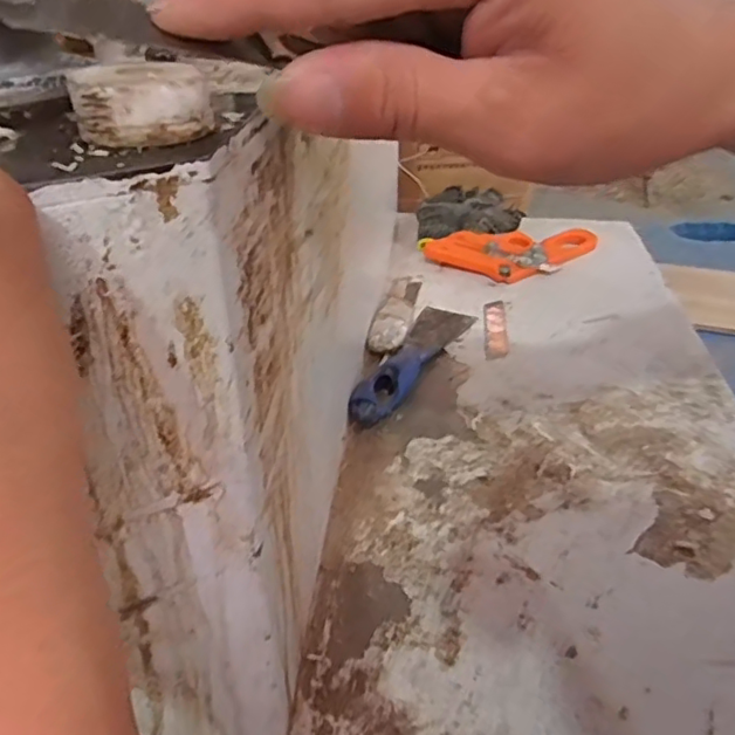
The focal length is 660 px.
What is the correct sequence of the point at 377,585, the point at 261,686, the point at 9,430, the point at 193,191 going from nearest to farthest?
the point at 9,430 → the point at 193,191 → the point at 261,686 → the point at 377,585

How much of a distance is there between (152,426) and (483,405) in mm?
338

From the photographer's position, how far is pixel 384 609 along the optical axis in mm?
336

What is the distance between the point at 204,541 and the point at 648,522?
0.934 ft

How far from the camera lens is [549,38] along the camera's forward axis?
0.148m

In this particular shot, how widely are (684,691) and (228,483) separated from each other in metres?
0.242

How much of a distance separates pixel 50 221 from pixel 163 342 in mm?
37

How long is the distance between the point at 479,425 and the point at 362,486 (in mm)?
99

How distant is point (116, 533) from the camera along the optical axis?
0.580ft

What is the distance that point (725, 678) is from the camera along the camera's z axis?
30.3 cm

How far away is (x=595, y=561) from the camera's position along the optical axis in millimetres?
359

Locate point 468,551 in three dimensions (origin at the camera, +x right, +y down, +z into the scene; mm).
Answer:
(56, 103, 366)

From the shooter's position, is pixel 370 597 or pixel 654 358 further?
pixel 654 358

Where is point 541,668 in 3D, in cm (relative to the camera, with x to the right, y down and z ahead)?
(8.2, 14.1, 30.8)

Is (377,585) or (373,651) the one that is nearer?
(373,651)

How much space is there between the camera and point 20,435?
0.091 m

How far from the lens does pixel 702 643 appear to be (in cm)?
31.9

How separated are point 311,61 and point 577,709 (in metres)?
0.284

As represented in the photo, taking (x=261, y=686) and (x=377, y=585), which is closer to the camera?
(x=261, y=686)

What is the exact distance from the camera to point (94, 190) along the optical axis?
0.435ft

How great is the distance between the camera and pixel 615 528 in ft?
1.245

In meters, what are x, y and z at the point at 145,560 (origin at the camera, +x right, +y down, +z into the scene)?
(-0.063, 0.055, 0.187)

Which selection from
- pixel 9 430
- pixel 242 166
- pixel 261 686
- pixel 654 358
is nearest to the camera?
pixel 9 430
